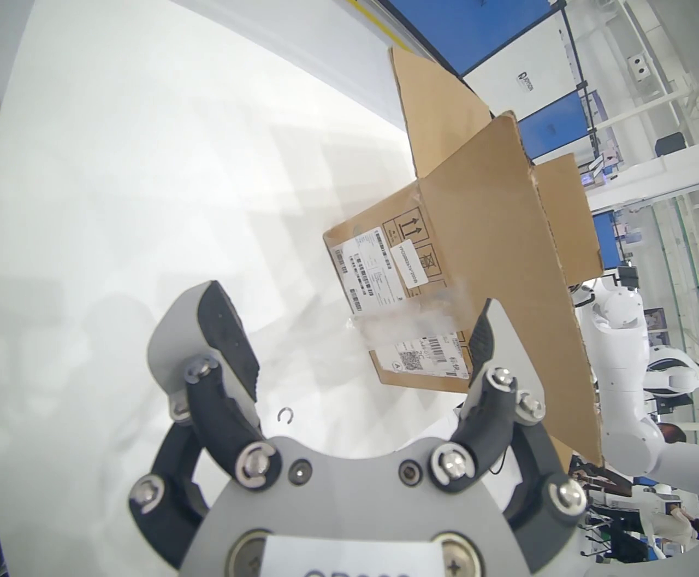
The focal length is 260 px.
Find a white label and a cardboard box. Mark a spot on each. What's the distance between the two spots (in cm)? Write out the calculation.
White label: at (406, 257), depth ≈ 28.8 cm
Cardboard box: at (486, 195), depth ≈ 18.0 cm
Difference in the image plane ≈ 4.7 cm
Depth difference = 28.8 - 18.0 = 10.8 cm
Straight-line distance = √(difference in the image plane² + depth difference²) = √(4.7² + 10.8²) = 11.8 cm
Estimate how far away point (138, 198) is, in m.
0.228
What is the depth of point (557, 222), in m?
0.444
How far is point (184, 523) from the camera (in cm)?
6.0
